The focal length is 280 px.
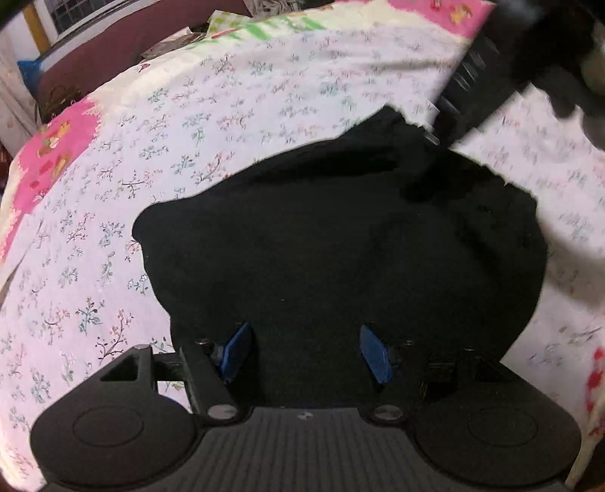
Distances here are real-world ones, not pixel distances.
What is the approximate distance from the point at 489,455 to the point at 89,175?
1.781ft

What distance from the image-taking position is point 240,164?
0.986 ft

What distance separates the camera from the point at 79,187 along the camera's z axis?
13.54 inches

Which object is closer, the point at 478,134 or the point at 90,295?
the point at 90,295

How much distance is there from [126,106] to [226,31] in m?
0.502

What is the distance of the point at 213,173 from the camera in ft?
0.977

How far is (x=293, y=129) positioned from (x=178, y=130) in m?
0.185

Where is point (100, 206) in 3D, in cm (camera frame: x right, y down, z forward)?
(-28.0, -7.7, 30.7)

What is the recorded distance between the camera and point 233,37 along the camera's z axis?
1.766 feet

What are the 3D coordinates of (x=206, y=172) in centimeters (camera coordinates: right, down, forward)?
(-11.4, -10.5, 30.1)

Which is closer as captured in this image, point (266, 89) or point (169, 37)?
point (266, 89)

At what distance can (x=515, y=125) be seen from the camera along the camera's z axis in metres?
0.309

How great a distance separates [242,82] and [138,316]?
437 millimetres

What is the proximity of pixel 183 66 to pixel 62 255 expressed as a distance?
45.8cm

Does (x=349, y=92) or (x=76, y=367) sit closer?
(x=76, y=367)

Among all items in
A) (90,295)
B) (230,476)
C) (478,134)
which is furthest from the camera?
(478,134)

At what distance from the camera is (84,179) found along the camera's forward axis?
1.157ft

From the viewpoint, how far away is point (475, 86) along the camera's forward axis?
3.72 inches

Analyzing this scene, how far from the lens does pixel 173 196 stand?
288 millimetres

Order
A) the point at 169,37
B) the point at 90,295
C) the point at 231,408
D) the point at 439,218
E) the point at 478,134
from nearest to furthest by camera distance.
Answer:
the point at 231,408, the point at 439,218, the point at 90,295, the point at 478,134, the point at 169,37

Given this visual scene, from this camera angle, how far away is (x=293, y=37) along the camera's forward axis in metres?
0.462

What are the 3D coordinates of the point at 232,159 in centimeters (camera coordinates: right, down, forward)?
(-8.4, -12.1, 30.7)

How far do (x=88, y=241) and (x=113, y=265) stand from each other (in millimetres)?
80
